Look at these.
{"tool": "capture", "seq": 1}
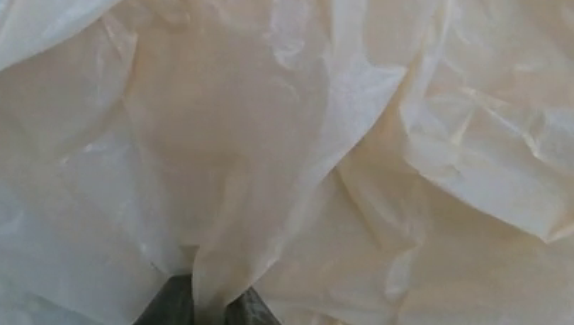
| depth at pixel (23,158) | 0.130 m |
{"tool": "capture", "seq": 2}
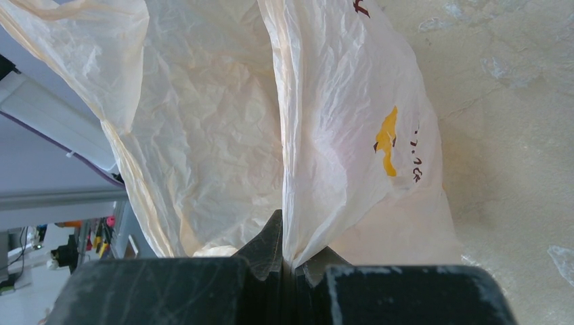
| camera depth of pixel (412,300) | 0.032 m |
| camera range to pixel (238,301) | 0.033 m |
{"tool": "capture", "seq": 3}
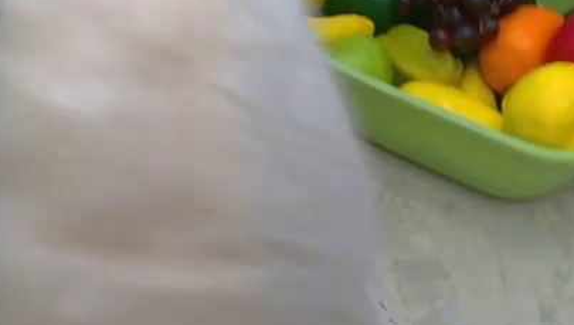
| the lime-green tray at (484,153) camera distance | 0.465 m |
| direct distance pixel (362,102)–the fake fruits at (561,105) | 0.139 m |
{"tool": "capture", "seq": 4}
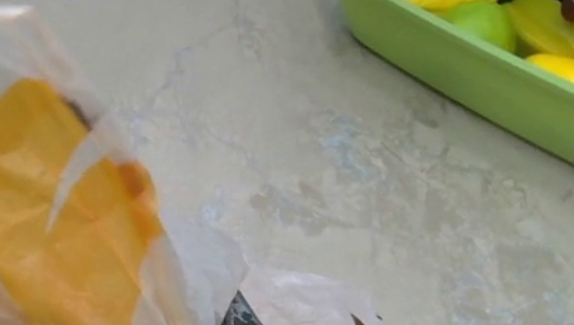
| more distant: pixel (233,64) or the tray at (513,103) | Pixel (233,64) |
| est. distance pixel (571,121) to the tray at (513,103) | 0.042 m |
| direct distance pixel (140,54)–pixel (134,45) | 0.015 m |
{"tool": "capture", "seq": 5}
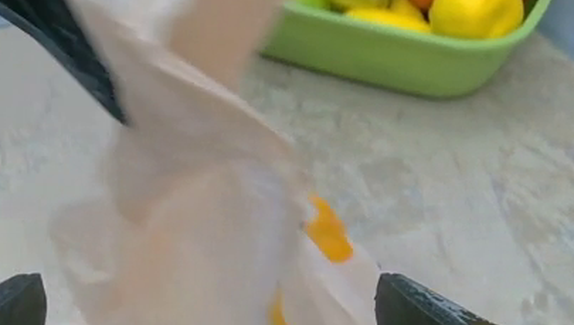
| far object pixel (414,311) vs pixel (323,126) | Pixel (323,126) |
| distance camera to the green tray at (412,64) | 0.535 m |
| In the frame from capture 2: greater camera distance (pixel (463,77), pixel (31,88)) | Pixel (31,88) |
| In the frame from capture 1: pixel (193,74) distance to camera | 0.128 m |
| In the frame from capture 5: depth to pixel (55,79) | 0.581 m |
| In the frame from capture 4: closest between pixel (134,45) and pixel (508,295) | Pixel (508,295) |
